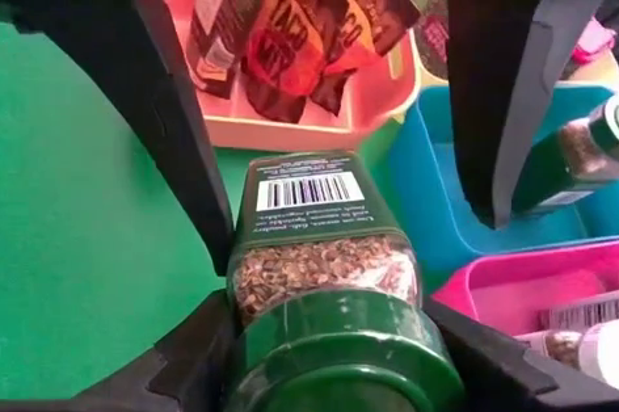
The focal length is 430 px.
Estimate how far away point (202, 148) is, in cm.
8.6
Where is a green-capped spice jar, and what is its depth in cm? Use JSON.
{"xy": [346, 391], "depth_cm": 6.9}
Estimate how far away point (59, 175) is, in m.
0.294
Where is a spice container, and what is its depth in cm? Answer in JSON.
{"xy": [585, 156], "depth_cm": 28.4}
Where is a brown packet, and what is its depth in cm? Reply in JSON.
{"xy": [378, 21], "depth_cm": 25.4}
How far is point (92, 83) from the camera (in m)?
0.324
